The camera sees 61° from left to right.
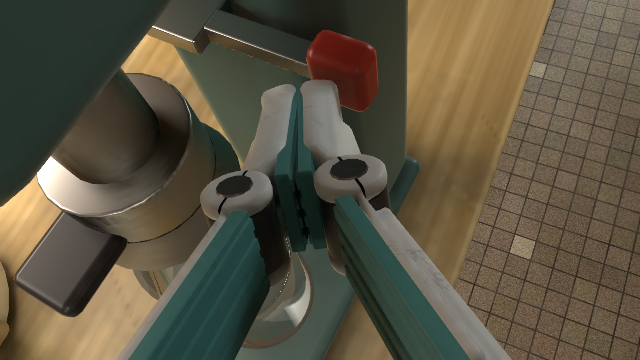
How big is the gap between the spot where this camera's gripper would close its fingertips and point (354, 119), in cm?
10.2

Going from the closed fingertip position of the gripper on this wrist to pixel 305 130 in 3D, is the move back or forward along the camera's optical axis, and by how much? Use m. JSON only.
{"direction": "back", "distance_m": 0.025}

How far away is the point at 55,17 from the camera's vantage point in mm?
97

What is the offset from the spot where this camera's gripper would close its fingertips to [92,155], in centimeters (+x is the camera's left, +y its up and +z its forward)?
(6.7, -0.6, 0.0)

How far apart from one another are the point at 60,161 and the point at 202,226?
5.9cm

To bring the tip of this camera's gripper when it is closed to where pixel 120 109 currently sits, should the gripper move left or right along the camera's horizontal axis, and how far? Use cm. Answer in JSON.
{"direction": "left", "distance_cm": 5.7}

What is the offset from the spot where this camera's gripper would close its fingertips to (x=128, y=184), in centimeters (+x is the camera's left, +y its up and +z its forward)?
(6.1, -1.5, 1.5)

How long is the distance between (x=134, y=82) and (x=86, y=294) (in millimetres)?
80

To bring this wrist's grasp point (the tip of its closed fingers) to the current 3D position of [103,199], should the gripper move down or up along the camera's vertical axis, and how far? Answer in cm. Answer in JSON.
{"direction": "down", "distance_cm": 2.0}

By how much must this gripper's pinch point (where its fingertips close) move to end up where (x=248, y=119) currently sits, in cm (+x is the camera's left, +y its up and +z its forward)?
(3.4, 1.9, 12.7)

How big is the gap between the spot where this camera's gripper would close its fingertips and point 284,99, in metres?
0.013

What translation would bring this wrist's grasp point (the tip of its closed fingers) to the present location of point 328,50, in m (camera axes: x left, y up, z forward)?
(-0.008, 0.028, 0.002)

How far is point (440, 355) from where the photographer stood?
79mm

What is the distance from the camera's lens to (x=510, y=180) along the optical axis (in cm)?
139.9

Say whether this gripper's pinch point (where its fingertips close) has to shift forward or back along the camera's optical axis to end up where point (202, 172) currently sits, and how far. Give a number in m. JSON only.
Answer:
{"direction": "forward", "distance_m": 0.032}

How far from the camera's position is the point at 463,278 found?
130.9 centimetres

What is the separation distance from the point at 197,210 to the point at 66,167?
50mm

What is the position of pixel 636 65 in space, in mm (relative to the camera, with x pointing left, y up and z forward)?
(-865, 313, 1492)

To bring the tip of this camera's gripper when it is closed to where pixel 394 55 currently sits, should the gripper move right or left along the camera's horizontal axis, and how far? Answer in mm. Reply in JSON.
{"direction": "right", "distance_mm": 44}

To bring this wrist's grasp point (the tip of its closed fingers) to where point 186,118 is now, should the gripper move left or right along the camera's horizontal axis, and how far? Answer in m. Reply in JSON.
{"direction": "left", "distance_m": 0.043}
